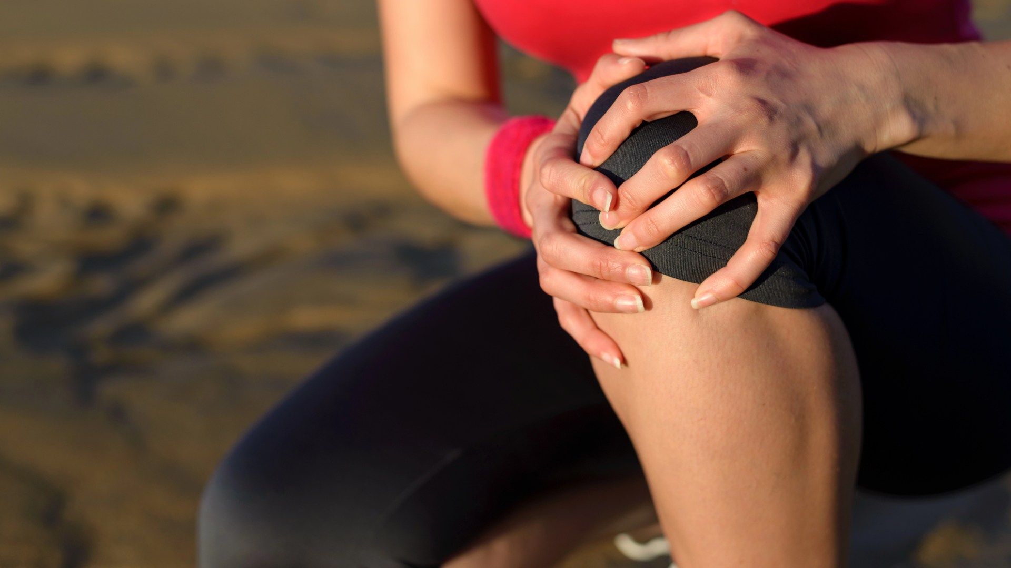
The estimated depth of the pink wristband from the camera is 0.729 m.
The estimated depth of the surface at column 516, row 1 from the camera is 0.747 m.
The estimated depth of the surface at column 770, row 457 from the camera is 0.566 m.
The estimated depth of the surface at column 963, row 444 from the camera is 0.671 m.
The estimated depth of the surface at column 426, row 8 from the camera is 0.864 m.
